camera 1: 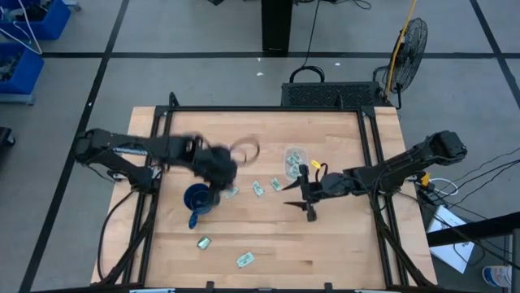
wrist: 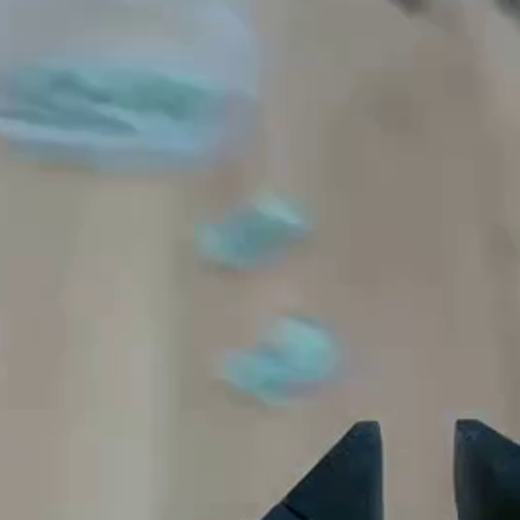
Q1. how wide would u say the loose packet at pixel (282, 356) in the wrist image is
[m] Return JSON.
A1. {"answer_m": 0.033}

